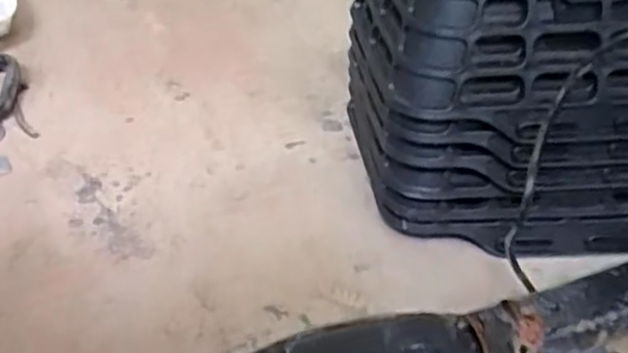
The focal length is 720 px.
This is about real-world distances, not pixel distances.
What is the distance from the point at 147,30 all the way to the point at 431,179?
0.52 m

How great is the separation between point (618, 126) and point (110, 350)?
45.2cm

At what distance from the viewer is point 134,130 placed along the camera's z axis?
80.0 cm

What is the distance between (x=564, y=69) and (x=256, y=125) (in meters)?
0.34

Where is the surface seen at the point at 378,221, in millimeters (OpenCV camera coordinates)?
(58, 41, 699)

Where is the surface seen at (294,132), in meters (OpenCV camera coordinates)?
(-0.023, -0.049, 0.804)

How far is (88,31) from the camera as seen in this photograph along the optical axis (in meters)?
1.01

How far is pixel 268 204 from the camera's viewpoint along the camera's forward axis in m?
0.72

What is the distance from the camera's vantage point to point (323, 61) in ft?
3.12

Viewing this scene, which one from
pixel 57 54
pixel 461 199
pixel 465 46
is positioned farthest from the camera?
pixel 57 54

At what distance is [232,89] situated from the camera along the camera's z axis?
878mm

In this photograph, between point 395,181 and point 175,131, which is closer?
point 395,181

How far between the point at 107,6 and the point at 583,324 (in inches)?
35.13

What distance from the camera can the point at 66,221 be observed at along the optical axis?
2.236 feet

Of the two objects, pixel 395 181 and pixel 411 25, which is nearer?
pixel 411 25

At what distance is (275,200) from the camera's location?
2.384 feet

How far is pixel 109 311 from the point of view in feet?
2.01

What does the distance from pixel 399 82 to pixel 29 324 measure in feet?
1.25

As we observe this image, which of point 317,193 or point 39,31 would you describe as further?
point 39,31

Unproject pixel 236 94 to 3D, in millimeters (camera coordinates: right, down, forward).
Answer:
(-93, -99, 861)

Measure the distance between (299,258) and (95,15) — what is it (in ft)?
1.85

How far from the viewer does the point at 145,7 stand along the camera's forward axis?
38.91 inches

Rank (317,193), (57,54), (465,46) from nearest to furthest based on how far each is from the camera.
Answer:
(465,46), (317,193), (57,54)
